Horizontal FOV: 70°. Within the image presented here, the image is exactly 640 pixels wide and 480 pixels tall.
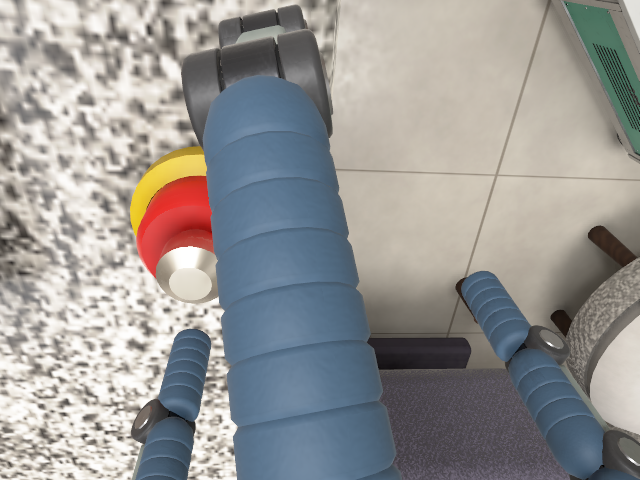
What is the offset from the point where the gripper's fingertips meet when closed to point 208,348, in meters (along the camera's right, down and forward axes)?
(-0.046, 0.044, 0.015)

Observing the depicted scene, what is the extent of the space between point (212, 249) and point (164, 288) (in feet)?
0.082

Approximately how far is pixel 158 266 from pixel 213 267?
21 mm

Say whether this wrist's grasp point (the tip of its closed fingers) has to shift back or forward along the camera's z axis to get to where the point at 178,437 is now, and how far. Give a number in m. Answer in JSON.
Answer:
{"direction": "back", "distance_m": 0.024}

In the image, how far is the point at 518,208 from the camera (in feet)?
4.411

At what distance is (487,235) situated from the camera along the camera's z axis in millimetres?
1388

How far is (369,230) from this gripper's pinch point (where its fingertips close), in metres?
1.175

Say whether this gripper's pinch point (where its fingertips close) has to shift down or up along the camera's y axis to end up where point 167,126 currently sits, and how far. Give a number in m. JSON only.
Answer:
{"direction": "up", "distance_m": 0.051}

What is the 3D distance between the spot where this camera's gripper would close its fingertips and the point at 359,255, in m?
1.218

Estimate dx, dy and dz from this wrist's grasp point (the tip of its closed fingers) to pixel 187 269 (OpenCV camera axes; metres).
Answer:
(-0.049, 0.010, -0.004)

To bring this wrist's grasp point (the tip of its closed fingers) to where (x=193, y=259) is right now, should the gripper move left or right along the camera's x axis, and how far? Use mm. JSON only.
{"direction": "left", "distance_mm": 47}

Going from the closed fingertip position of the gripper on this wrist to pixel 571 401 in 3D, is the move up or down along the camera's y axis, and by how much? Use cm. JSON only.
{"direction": "down", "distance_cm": 4.6}

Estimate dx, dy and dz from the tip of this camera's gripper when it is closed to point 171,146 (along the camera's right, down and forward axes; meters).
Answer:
(-0.066, -0.043, 0.028)

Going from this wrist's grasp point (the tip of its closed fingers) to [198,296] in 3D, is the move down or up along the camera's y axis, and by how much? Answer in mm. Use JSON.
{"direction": "down", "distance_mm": 21}

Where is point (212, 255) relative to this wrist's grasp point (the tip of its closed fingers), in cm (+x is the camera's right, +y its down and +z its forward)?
(-4.1, 0.5, -0.1)

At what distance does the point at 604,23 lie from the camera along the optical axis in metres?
0.872

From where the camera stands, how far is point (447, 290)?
1.493m

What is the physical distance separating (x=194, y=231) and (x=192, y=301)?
28 mm

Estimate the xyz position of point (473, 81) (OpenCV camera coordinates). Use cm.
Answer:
(38.1, -39.3, 113.2)

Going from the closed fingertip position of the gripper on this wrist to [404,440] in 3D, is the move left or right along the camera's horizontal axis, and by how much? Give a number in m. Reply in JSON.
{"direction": "right", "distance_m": 0.174}
